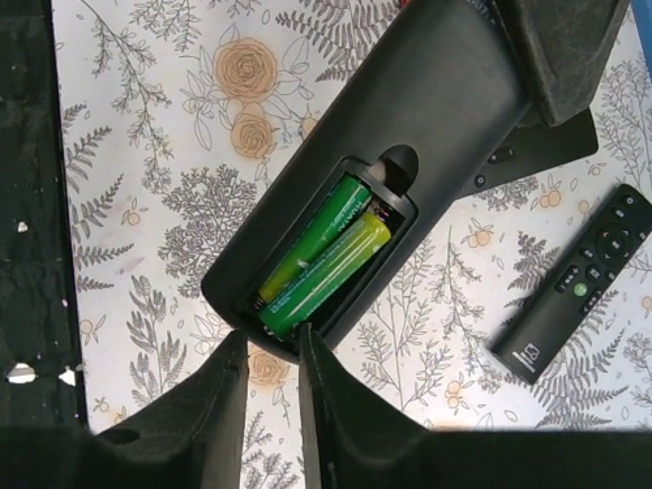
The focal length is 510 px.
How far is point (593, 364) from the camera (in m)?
0.369
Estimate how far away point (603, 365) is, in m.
0.370
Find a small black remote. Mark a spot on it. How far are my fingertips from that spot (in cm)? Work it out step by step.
Where the fingertips would meet: pixel (273, 340), depth ≈ 14.9 cm
Small black remote: pixel (618, 228), depth ≈ 34.8 cm
Forward = object depth − fingertip depth = 34.8 − 14.9 = 19.9 cm
Right of the fingertips ≈ 23.5 cm
Down from the fingertips ≈ -5.0 cm
Distance = √(forward² + right² + down²) = √(19.9² + 23.5² + (-5.0)²) = 31.2 cm
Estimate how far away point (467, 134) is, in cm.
14.0
